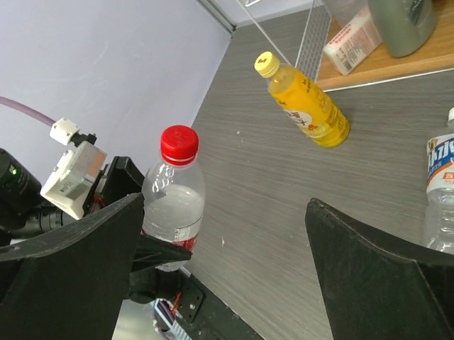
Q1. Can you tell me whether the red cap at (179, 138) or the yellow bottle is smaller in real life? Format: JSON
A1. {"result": "red cap"}

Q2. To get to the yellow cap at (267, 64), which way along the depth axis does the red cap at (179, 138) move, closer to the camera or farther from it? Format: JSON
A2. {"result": "farther"}

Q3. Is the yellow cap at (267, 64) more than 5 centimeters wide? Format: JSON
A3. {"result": false}

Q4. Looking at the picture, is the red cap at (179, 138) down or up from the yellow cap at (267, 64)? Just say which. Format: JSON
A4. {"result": "down"}

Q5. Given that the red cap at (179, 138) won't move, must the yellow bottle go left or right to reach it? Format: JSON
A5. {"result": "left"}

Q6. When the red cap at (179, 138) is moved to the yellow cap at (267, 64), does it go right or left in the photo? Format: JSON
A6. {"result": "right"}

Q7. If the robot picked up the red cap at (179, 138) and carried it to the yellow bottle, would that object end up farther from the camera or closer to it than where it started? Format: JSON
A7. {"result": "farther"}

